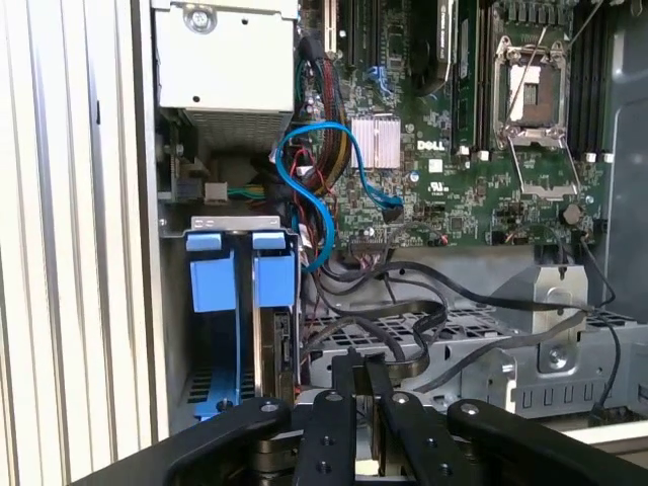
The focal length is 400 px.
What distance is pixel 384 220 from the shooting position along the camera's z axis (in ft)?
1.188

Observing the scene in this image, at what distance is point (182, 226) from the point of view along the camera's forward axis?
21.6cm

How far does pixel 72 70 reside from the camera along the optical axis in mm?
312

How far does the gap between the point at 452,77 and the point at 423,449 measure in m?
0.352

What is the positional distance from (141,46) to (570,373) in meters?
0.369

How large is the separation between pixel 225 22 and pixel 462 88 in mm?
242

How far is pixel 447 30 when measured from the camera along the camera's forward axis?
28.5cm

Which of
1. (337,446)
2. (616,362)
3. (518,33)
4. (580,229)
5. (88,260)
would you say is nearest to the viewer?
(337,446)

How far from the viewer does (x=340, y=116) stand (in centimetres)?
27.3

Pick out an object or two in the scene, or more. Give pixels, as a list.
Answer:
- flat black disk wire [407, 369]
- light-blue cable [305, 191]

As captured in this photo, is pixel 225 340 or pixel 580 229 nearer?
pixel 225 340

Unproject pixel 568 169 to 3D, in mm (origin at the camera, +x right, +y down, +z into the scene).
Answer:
(245, -79, 398)

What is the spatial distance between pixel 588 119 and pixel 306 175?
0.297m

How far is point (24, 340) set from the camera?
31.9cm

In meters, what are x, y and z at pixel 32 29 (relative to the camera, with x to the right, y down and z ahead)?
(-0.222, -0.167, 0.304)

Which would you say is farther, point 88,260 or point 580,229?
point 580,229

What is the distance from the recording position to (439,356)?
0.979ft

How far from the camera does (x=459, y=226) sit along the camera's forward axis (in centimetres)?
37.9
